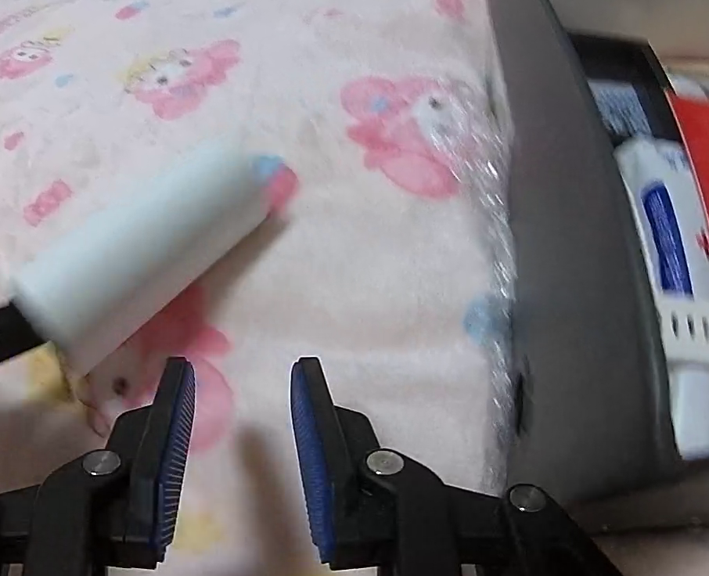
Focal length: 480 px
- depth at the dark box located at <575, 211>: 9.0 cm
- measured distance the dark box located at <575, 211> to the surface at <262, 355>: 11.5 cm
- nearest to cam (the surface at <257, 102>|the surface at <246, 168>): the surface at <246, 168>
- range the surface at <5, 549> to the surface at <299, 401>: 7.1 cm
- the surface at <299, 401> range from camera: 11.0 cm
- direct distance the surface at <608, 18>–the surface at <588, 73>: 6.9 cm
- measured distance the surface at <246, 168> to the surface at <257, 102>: 8.9 cm
